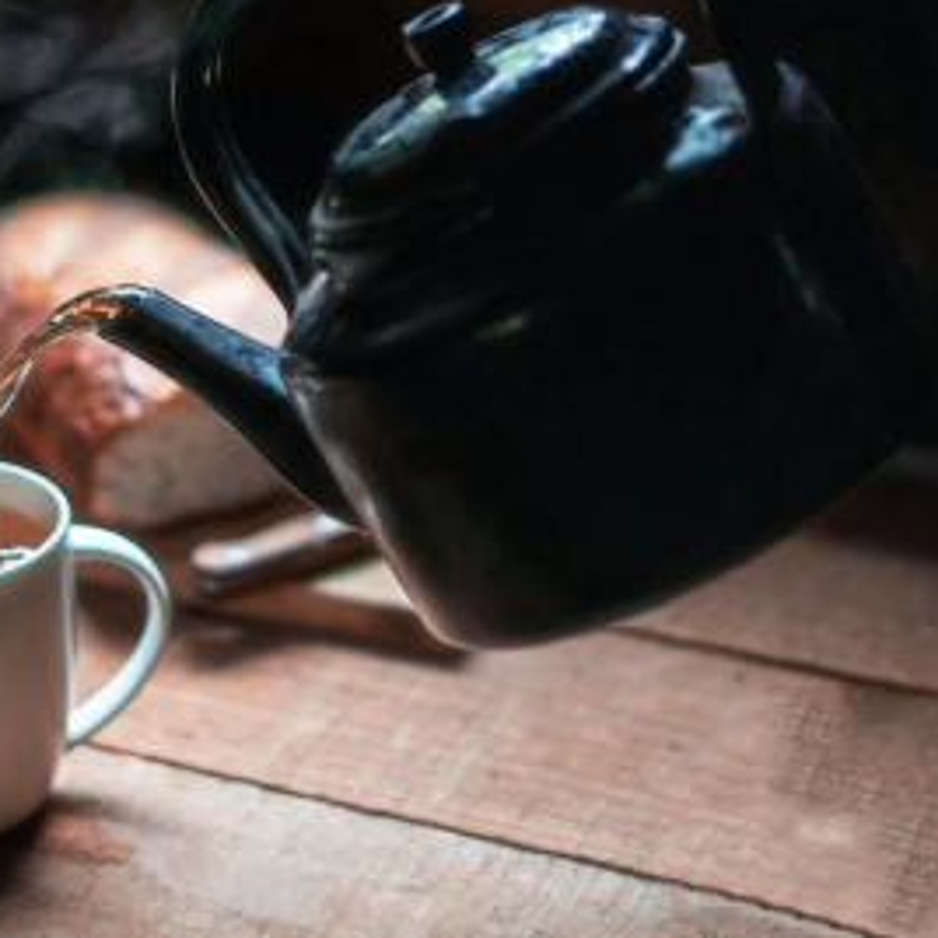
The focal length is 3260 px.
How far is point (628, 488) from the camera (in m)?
0.881
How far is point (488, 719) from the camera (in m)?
1.163
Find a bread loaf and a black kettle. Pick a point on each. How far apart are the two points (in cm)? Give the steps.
Bread loaf: at (92, 379), depth: about 127.7 cm
Black kettle: at (558, 306), depth: about 87.6 cm
Gap across the image: about 14.3 cm
Depth gap = 127.7 - 87.6 = 40.1 cm
Distance = sqrt(gap across the image^2 + depth gap^2) = sqrt(14.3^2 + 40.1^2) = 42.6 cm
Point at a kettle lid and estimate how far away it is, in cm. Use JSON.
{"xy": [491, 110], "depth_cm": 88.9}
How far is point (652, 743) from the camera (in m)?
1.145
